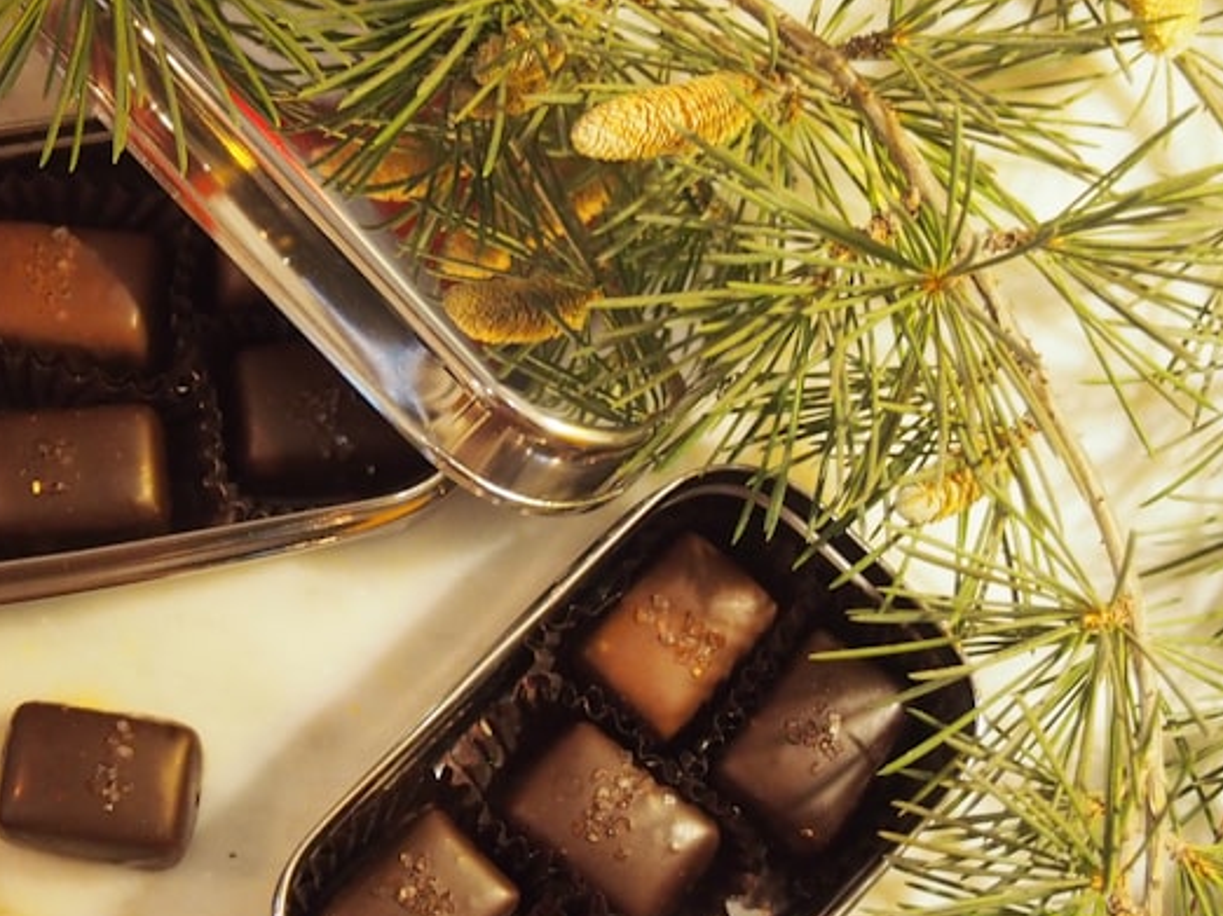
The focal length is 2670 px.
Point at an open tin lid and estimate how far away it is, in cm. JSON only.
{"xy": [361, 294], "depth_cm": 34.5}
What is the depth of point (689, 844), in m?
0.36
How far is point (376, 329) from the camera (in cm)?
34.6
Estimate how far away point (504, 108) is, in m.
0.31
